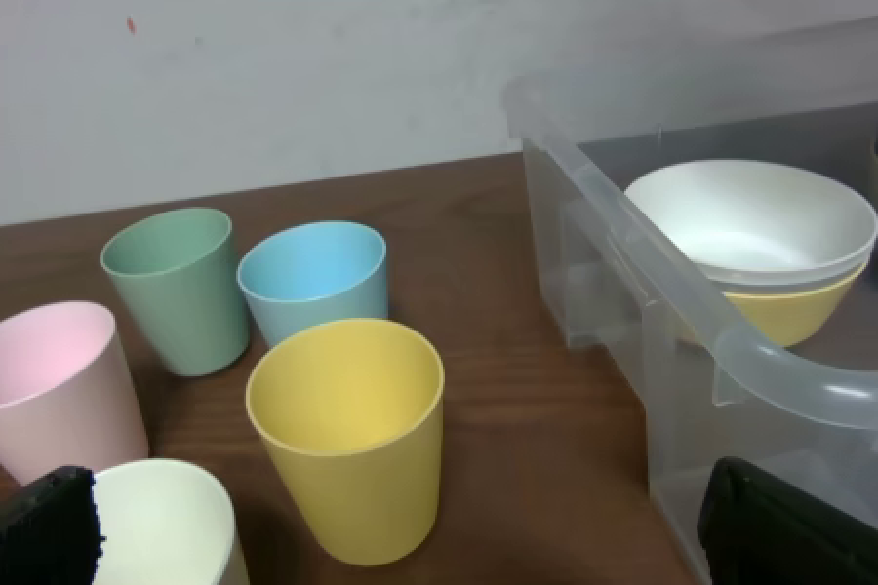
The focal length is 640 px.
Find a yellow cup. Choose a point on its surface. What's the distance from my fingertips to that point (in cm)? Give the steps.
Where the fingertips would meet: at (380, 496), depth ~ 9.5 cm
Yellow cup: at (346, 387), depth ~ 28.4 cm
Forward = object depth - fingertip depth = 28.4 - 9.5 = 18.9 cm
Right of the fingertips ~ -1.7 cm
Down from the fingertips ~ 1.8 cm
Straight-line distance = sqrt(forward**2 + right**2 + down**2) = sqrt(18.9**2 + (-1.7)**2 + 1.8**2) = 19.1 cm
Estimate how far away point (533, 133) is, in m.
0.30
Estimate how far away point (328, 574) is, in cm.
26.6
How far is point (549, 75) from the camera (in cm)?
35.1
